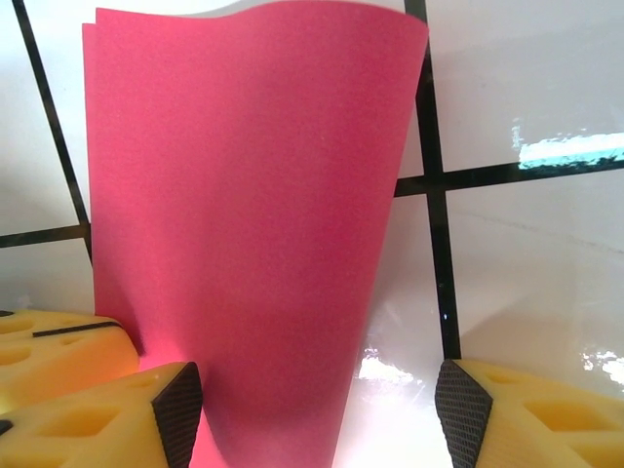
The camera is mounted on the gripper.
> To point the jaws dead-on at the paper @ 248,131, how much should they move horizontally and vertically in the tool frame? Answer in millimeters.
Left: 17 millimeters; up: 55 millimeters
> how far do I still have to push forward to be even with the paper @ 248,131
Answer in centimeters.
Approx. 2.1 centimeters
